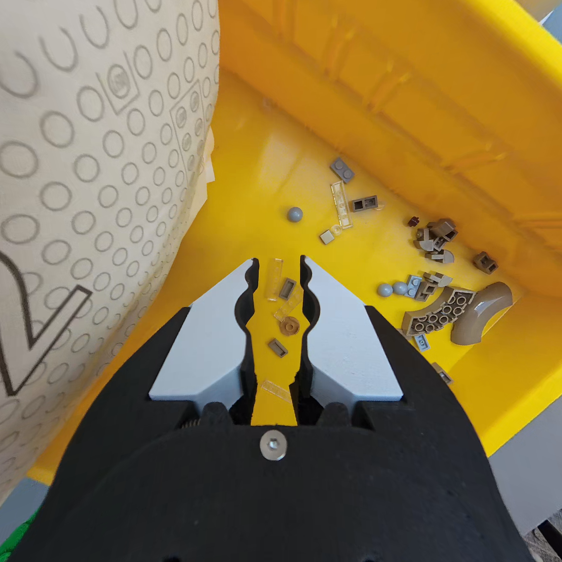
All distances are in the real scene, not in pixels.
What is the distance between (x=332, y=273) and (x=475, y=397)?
0.136 m

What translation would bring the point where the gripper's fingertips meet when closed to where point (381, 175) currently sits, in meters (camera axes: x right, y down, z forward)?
(0.065, -0.053, -0.001)

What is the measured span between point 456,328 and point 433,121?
0.153 metres

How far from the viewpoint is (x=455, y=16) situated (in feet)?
0.197

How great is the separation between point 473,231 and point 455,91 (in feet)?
0.327

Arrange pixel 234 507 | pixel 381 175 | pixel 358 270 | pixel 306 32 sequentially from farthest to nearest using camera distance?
1. pixel 358 270
2. pixel 381 175
3. pixel 306 32
4. pixel 234 507

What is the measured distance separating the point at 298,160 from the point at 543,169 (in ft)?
0.380

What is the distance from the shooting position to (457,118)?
3.36 inches

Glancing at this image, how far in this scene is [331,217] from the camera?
165 mm

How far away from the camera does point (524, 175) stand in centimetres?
9.1

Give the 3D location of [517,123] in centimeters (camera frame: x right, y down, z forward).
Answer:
(7.5, -5.0, 7.5)

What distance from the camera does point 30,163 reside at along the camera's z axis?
43mm

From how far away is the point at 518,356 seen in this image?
0.529 feet

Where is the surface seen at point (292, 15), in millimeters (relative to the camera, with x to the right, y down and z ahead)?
(4, -97, 86)

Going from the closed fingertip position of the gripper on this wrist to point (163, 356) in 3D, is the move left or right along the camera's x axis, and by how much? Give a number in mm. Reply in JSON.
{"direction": "left", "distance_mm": 36}

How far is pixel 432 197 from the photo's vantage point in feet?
0.459

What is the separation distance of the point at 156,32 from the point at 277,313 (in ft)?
0.510

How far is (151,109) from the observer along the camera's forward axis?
0.204 ft

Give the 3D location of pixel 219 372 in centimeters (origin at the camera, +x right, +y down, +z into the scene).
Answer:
(-1.8, 2.7, 6.9)

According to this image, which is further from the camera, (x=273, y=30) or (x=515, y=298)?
(x=515, y=298)

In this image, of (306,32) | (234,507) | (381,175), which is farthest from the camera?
(381,175)

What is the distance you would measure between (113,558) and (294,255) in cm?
15.3

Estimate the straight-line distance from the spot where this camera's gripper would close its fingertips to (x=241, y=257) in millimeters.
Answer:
35

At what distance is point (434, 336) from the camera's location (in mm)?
187

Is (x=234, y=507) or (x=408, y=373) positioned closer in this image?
(x=234, y=507)

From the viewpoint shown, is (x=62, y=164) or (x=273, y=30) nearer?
(x=62, y=164)

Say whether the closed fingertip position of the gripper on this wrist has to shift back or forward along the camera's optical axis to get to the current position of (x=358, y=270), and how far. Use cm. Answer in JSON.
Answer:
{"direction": "forward", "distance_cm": 2.1}
